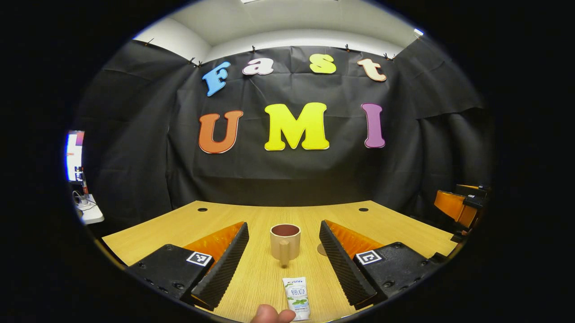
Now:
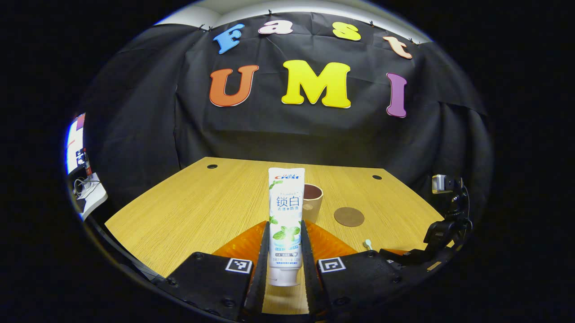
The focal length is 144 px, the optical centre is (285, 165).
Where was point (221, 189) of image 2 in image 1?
[210, 229]
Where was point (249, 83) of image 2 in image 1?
[235, 130]
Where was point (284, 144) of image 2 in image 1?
[269, 188]
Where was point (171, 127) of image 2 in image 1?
[163, 167]
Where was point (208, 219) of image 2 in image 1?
hidden
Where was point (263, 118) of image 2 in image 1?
[249, 164]
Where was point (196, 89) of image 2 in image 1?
[187, 134]
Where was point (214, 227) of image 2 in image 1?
hidden
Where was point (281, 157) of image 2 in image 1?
[268, 201]
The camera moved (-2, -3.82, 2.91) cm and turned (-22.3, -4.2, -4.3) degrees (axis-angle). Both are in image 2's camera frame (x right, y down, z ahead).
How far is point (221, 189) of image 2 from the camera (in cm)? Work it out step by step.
Match in image 1: (210, 229)
Lens distortion: too large to triangulate
Estimated depth ≈ 52.7 cm
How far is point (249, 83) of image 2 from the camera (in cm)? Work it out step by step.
Match in image 1: (235, 130)
Lens distortion: too large to triangulate
Estimated depth ≈ 63.9 cm
